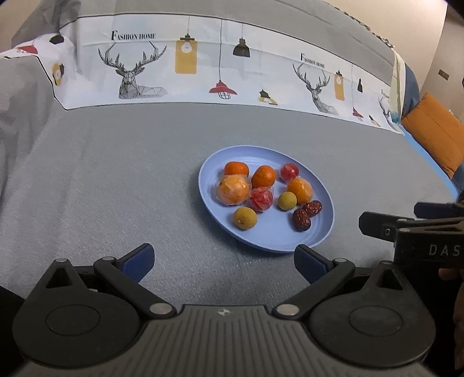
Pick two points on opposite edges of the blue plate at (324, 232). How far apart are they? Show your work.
Physical span ≈ 19.5 cm
Opposite edges: (199, 168), (331, 230)
Span in pixels = √((331 − 199)² + (230 − 168)²) = 146 px
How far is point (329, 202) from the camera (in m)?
0.298
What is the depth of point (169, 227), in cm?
24.2
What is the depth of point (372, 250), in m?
0.280
